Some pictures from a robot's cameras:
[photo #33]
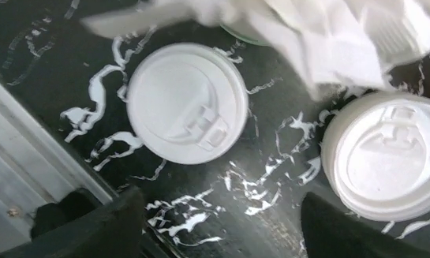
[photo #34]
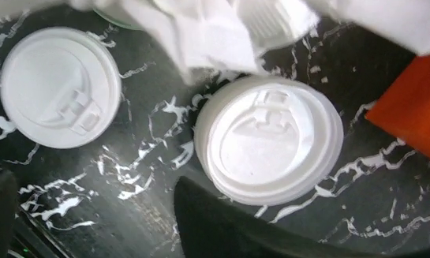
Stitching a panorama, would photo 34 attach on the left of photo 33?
no
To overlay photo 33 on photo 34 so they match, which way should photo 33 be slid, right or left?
left
